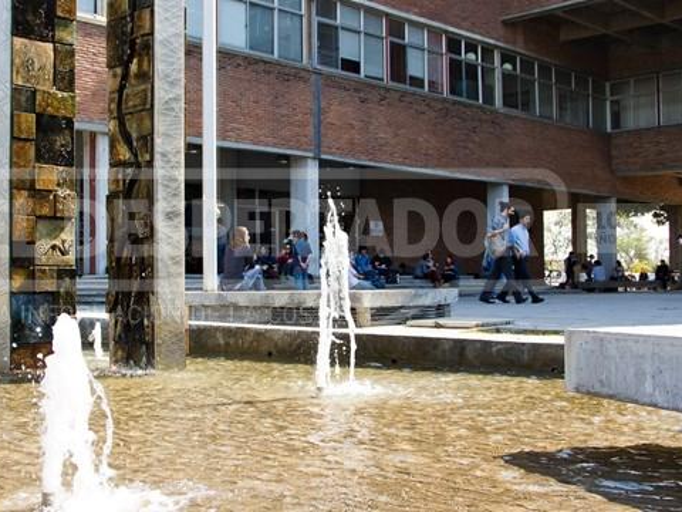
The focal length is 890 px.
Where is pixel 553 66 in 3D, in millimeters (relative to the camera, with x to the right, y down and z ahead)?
(7139, -6385, 30284)

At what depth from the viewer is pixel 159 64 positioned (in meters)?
7.49

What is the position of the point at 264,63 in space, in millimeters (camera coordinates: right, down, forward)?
(-1784, -4517, 20782)

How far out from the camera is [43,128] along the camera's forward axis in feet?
24.7

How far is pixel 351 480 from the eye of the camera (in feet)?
11.9

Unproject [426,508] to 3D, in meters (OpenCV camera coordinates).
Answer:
(0.31, 0.90, 3.20)

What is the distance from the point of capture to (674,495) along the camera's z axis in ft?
11.4

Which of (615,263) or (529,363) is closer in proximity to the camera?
(529,363)

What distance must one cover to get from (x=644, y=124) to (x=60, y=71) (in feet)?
93.3

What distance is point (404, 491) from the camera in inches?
136

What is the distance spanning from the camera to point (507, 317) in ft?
39.4

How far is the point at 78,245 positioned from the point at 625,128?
2191 centimetres

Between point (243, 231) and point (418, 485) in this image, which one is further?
point (243, 231)

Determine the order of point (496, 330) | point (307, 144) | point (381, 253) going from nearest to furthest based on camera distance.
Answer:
point (496, 330)
point (307, 144)
point (381, 253)

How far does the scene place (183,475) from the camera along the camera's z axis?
147 inches

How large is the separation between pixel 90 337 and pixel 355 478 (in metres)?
6.86

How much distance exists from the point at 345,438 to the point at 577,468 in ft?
3.89

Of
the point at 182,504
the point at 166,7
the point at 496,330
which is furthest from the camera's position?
the point at 496,330

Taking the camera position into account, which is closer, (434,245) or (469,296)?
(469,296)

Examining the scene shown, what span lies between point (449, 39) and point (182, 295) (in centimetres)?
2030

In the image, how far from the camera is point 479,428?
4811 millimetres

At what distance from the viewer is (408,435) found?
4600mm

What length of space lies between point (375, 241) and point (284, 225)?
3531 mm
